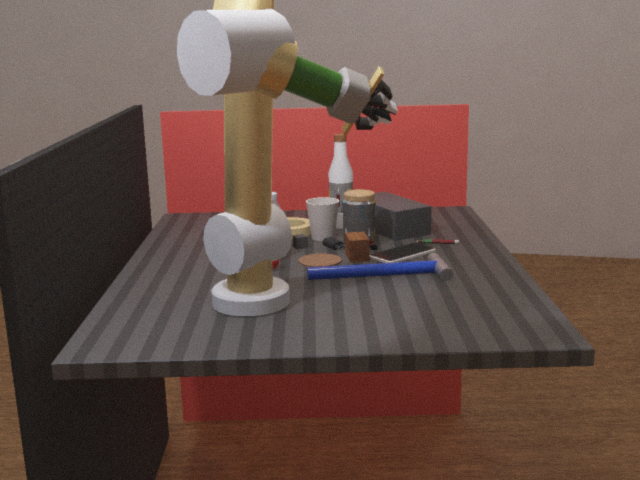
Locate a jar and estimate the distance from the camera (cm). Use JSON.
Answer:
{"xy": [360, 213], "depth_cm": 177.2}

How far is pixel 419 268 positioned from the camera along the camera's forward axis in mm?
1599

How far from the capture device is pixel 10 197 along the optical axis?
3.867 feet

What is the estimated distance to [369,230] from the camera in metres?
1.789

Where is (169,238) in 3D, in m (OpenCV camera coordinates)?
(-0.366, -0.004, 1.924)

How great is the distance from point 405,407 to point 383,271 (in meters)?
0.997

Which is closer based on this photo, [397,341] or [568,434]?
[397,341]

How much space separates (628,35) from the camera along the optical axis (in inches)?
147.14

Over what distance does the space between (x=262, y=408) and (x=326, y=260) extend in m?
0.915

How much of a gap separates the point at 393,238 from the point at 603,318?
1.710m

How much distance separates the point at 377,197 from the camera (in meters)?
1.988

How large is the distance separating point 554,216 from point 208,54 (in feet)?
10.878

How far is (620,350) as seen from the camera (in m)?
2.914

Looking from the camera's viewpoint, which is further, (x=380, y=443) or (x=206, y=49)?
(x=380, y=443)

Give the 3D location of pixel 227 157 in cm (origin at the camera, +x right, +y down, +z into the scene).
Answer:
(-15.8, -14.1, 135.7)

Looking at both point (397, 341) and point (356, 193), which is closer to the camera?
point (397, 341)

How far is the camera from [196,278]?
1.618 metres

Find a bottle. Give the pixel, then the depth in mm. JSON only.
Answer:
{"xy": [340, 175], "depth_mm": 1942}

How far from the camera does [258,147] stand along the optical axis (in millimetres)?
1340
